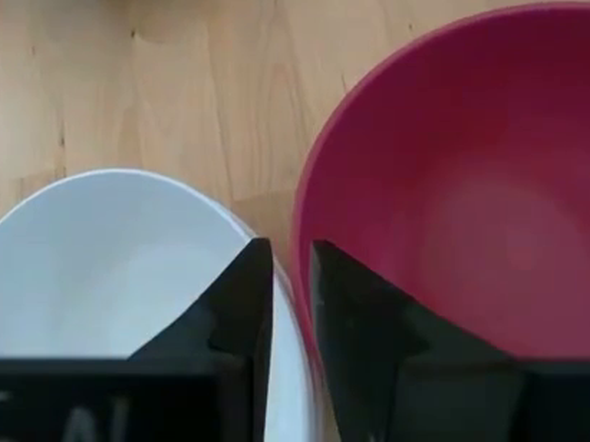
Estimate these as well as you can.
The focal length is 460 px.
Query: Fingertips: closer than 290mm to the pink bowl @ 508,177? Reply YES or NO.
Result: YES.
Query: Fingertips: closer than 170mm to the white bowl @ 104,254? Reply YES or NO.
Result: YES.
